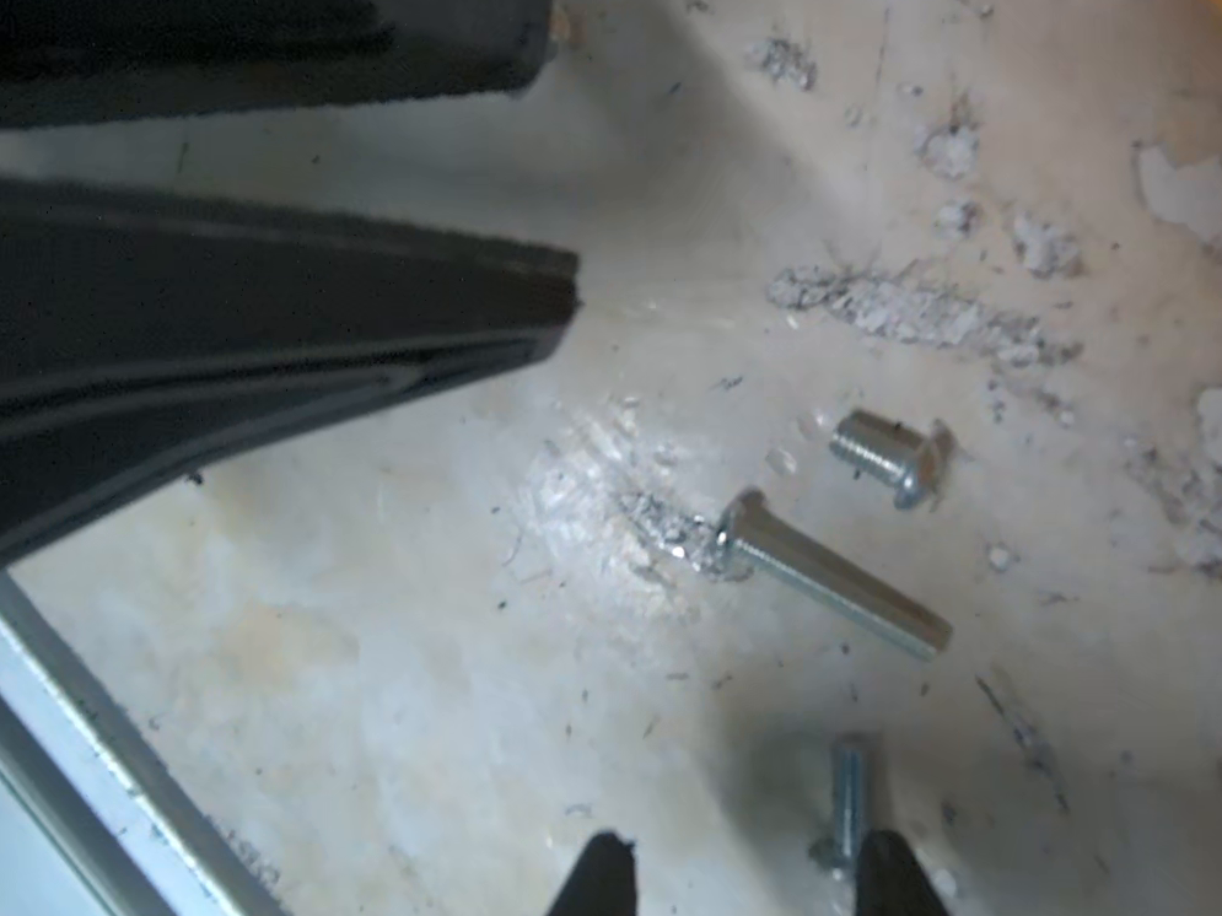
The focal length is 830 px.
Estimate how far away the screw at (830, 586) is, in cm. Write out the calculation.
Physical span: about 3.2 cm
Endpoints: (725, 512), (931, 657)
Apparent span = sqrt((931 - 725)^2 + (657 - 512)^2) = 252 px
Distance from the camera = focal length * physical span / apparent span = 830 * 3.2 / 252 = 10.5 cm
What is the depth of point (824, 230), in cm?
10.8
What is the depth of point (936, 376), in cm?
10.7
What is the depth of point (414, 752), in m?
0.12
